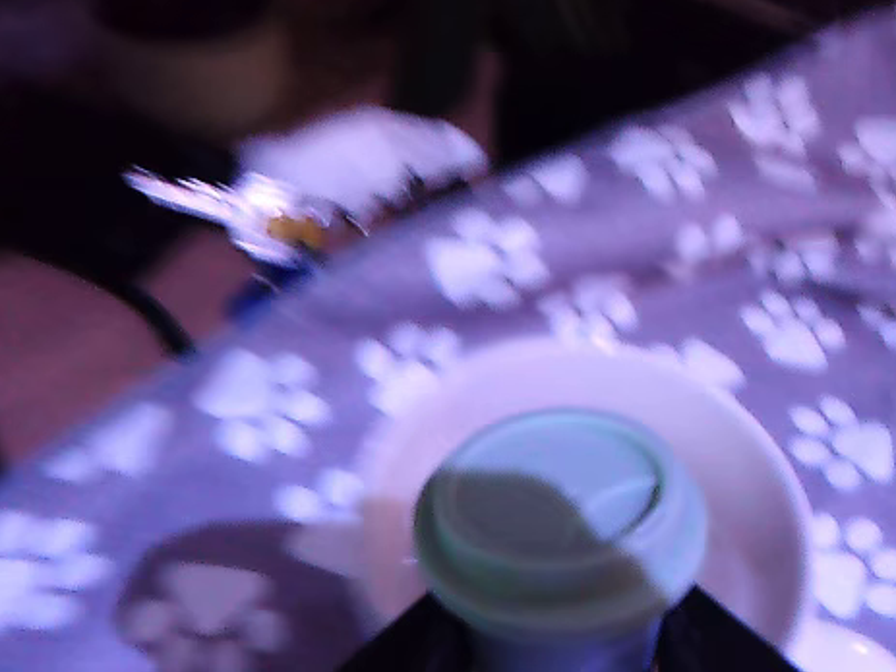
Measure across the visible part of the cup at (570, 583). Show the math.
Actual size ≈ 3.1 cm
Edge pixels: (416, 516), (659, 623)
Size in the image = sqrt((659 - 416)^2 + (623 - 516)^2) = 266 px
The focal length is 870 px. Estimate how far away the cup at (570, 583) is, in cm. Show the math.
Distance = focal length * actual size / size in the image = 870 * 3.1 / 266 = 10.1 cm
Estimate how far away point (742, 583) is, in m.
0.165
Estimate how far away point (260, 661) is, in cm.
20.9
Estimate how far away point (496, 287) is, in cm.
25.6
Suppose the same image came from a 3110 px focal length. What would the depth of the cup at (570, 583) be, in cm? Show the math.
Distance = focal length * actual size / size in the image = 3110 * 3.1 / 266 = 36.2 cm
